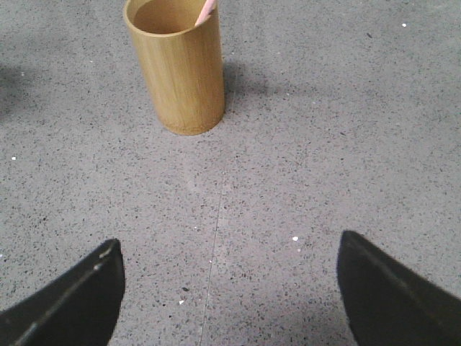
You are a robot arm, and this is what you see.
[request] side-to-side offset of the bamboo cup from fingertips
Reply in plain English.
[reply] The left/right displacement of the bamboo cup relative to the tool tip is 4.3 cm to the left.
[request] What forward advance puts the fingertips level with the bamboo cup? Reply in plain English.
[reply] The approach depth from the fingertips to the bamboo cup is about 20.6 cm.
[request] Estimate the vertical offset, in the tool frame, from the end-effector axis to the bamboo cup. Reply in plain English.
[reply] The gripper's vertical error to the bamboo cup, expressed in its own frame, is 5.6 cm up.
